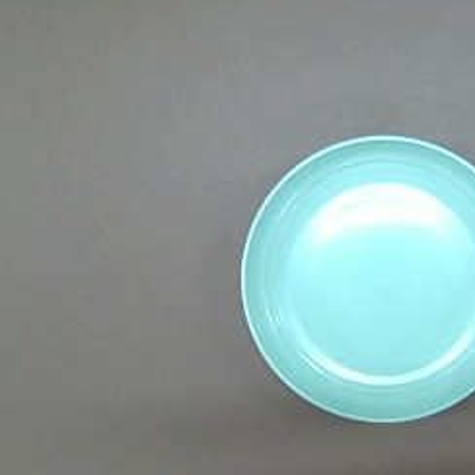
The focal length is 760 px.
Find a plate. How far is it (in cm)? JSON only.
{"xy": [384, 273], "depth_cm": 53.9}
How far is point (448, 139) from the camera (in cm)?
53.2
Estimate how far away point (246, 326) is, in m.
0.552
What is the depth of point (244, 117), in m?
0.536
